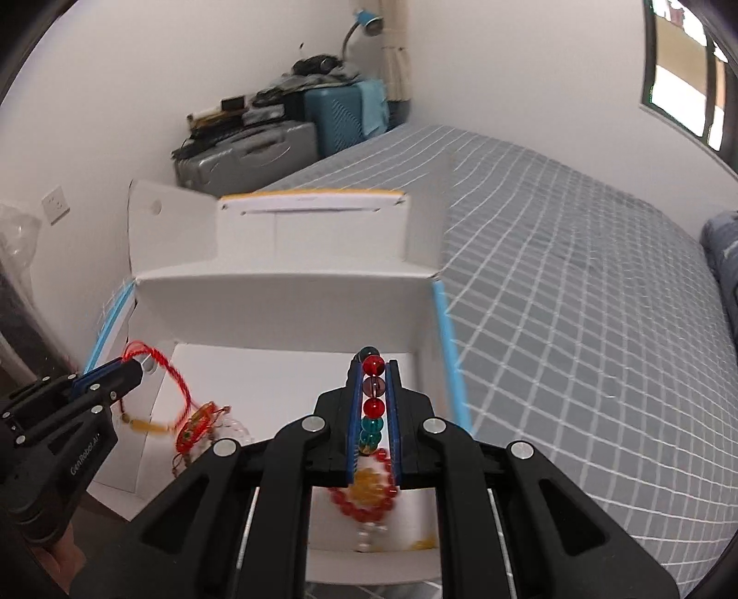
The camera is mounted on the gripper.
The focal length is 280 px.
Find the depth of the grey checked bed @ <576, 286>.
A: 67.7 cm
B: 44.3 cm
Answer: B
Find the depth of the spot at pixel <258, 450>.
A: 6.6 cm
B: 3.8 cm
Answer: A
Find the depth of the spot at pixel <300, 300>.
A: 26.5 cm
B: 47.9 cm
Answer: A
Find the depth of the spot at pixel <531, 285>.
A: 402.6 cm
B: 43.4 cm
C: 191.6 cm
D: 91.2 cm
Answer: B
Find the depth of the spot at pixel <284, 381>.
A: 3.3 cm
B: 6.9 cm
C: 14.3 cm
D: 29.7 cm
Answer: D
Find the depth of the spot at pixel <234, 324>.
A: 29.0 cm
B: 47.3 cm
Answer: A
Can you tell how far the spot at pixel <336, 257> is from the camera?
A: 46.3 cm
B: 29.8 cm
Answer: A
Tell me the distance from the viewpoint to the spot at pixel <169, 377>.
A: 28.4 cm
B: 14.9 cm
Answer: A
